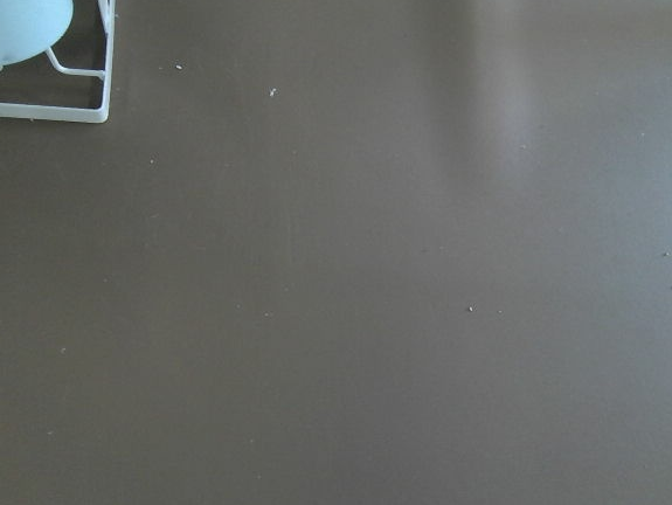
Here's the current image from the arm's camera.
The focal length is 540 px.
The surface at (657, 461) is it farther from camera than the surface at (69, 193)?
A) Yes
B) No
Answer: A)
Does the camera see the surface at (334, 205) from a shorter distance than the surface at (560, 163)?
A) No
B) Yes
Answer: B)
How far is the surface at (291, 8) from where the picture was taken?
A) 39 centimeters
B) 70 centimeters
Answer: A)
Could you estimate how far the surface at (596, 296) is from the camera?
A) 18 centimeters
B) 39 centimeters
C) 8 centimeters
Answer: B)
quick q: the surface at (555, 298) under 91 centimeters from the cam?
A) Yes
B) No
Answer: A)
